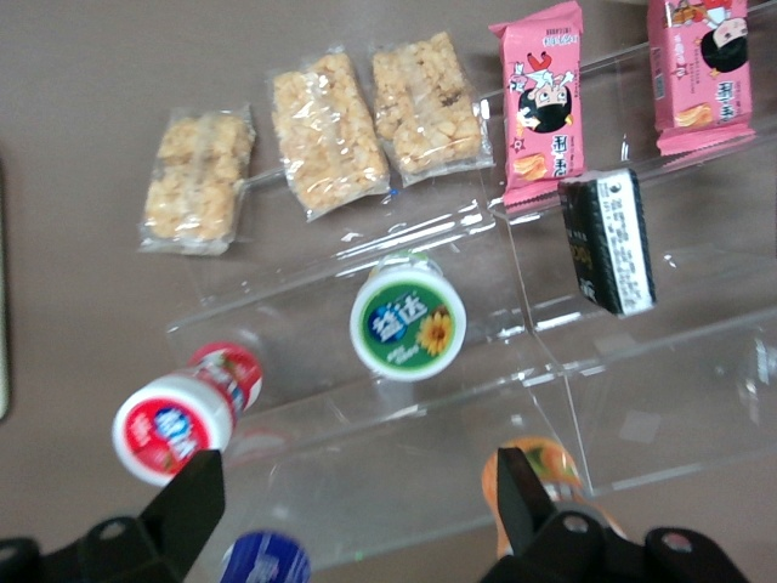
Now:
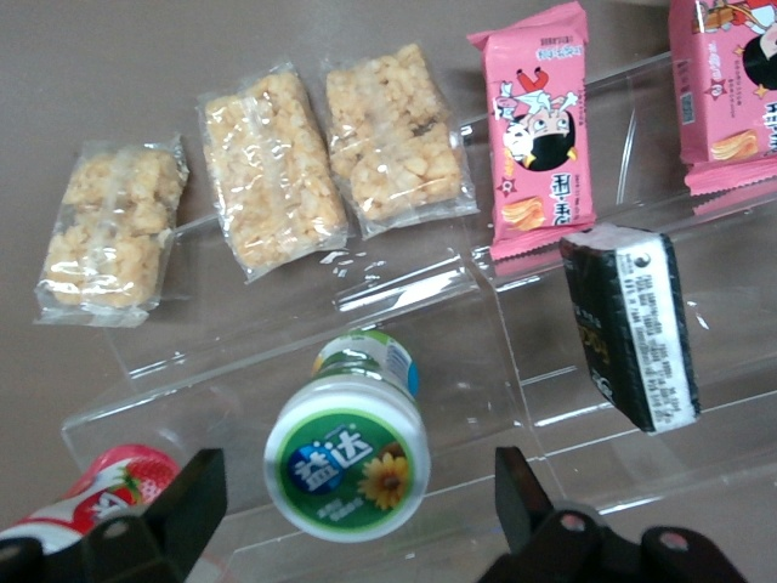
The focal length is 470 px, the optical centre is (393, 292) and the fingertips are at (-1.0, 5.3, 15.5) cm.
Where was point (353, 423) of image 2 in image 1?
[415, 291]
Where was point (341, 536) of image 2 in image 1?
[402, 374]
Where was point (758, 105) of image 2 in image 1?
[712, 84]
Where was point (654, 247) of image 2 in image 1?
[624, 178]
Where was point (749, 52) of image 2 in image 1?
[705, 43]
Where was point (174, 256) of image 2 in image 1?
[245, 203]
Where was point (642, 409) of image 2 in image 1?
[615, 298]
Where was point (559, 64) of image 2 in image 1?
[560, 50]
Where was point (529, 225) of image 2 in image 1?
[534, 176]
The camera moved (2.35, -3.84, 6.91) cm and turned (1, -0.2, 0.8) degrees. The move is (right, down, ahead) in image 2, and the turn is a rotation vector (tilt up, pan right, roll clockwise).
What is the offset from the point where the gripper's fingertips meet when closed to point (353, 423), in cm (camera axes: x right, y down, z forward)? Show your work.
In image 1: (415, 291)
Lens distortion: small
Without the rotation = (415, 291) rotated by (-1, 0.2, -0.8) degrees = (417, 299)
Disparity in y = 299 − 423 = -124 px
Pixels from centre = 299 − 292 = 7 px
Depth = (focal length × move down − pixels from centre × move ahead) ÷ disparity = (470 × (-3.84) − 7 × 6.91) ÷ (-124) = (-1804.8 − 48.37) ÷ (-124) = -1853.17 ÷ (-124) = 14.9 cm
Right of the camera = (x − centre x) × depth ÷ focal length = (353 − 393) × 14.9 ÷ 470 = -1.3 cm
Down from the camera = (y − centre y) × depth ÷ focal length = (423 − 292) × 14.9 ÷ 470 = 4.2 cm
Offset = (right, down, depth) − fingertips = (-1.3, 4.2, 14.9) − (-1.0, 5.3, 15.5) = (-0.3, -1.1, -0.6) cm
Between the fingers? maybe
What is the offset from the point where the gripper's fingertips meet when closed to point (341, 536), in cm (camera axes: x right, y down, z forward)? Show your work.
In image 1: (402, 374)
Lens distortion: small
Without the rotation = (402, 374) rotated by (-1, 0.2, -0.8) degrees = (405, 382)
Disparity in y = 382 − 536 = -154 px
Pixels from centre = 382 − 292 = 90 px
Depth = (focal length × move down − pixels from centre × move ahead) ÷ disparity = (470 × (-3.84) − 90 × 6.91) ÷ (-154) = (-1804.8 − 621.9) ÷ (-154) = -2426.7 ÷ (-154) = 15.8 cm
Right of the camera = (x − centre x) × depth ÷ focal length = (341 − 393) × 15.8 ÷ 470 = -1.7 cm
Down from the camera = (y − centre y) × depth ÷ focal length = (536 − 292) × 15.8 ÷ 470 = 8.2 cm
Offset = (right, down, depth) − fingertips = (-1.7, 8.2, 15.8) − (-1.0, 5.3, 15.5) = (-0.7, 2.9, 0.3) cm
Between the fingers? no
